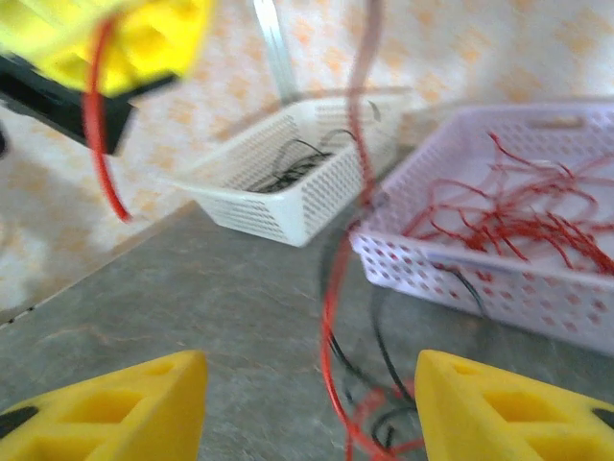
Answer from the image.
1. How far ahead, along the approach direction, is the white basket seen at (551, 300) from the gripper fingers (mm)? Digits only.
160
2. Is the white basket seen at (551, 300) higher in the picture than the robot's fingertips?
yes
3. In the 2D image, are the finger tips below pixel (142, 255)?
yes
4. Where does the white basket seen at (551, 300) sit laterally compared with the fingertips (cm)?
right 18.1
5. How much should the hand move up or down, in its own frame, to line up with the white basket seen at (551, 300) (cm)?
down 10.0
